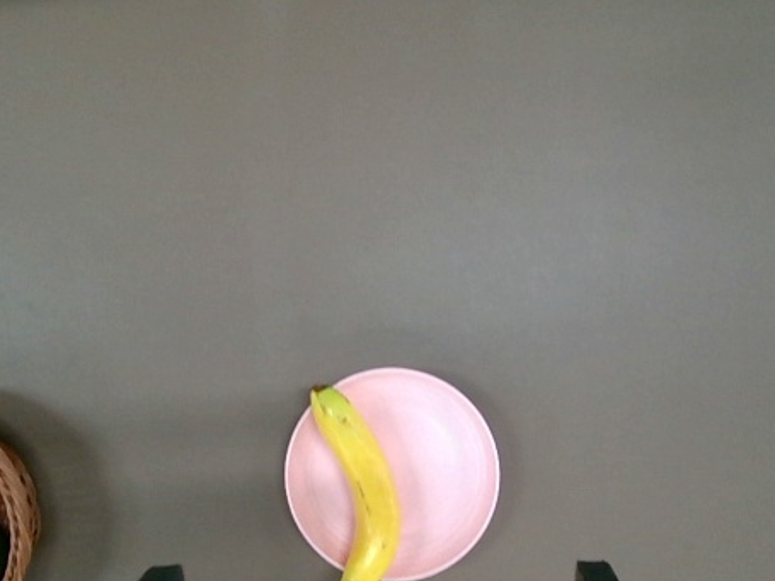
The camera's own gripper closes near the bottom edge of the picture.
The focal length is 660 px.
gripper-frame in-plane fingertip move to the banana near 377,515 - left: 28 millimeters / down: 150 millimeters
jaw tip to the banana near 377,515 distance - 439 millimeters
